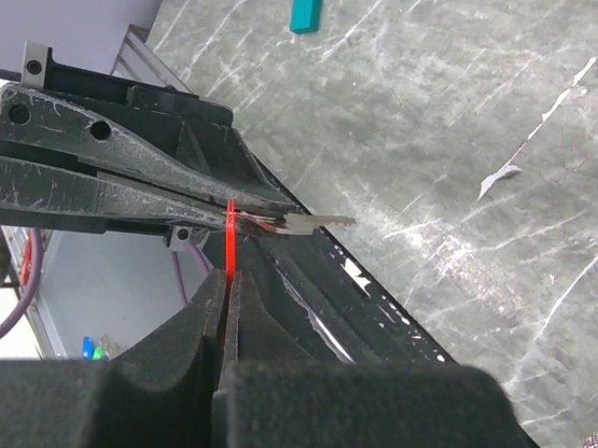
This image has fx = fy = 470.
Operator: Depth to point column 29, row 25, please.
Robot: around 57.5 centimetres
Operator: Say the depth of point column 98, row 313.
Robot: around 68.9 centimetres
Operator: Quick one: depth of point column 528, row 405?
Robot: around 32.7 centimetres
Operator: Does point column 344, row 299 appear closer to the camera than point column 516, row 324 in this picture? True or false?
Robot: false
